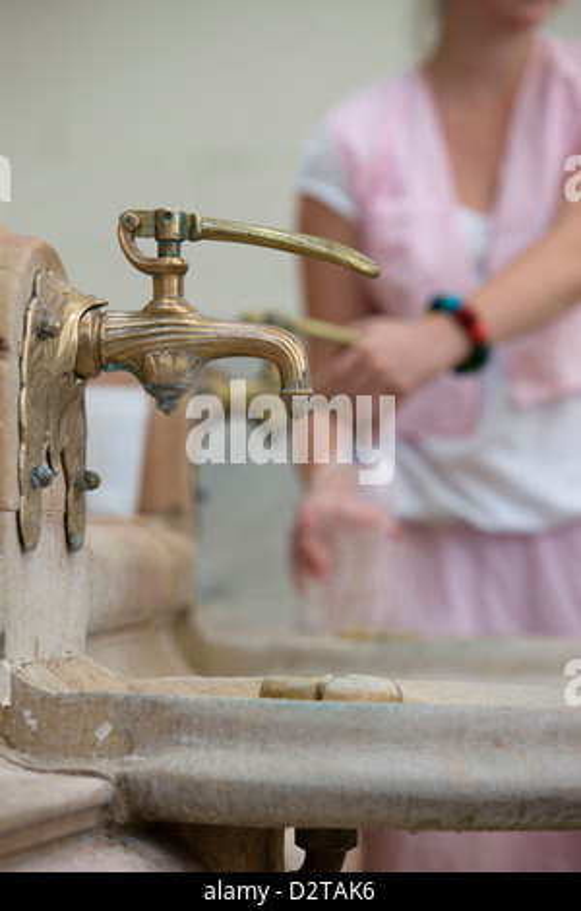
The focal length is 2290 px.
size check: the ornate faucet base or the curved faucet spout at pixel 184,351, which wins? ornate faucet base
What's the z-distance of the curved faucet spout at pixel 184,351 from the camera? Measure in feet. 4.6
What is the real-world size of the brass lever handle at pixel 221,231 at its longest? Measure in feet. 0.5
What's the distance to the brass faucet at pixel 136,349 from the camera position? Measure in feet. 4.6
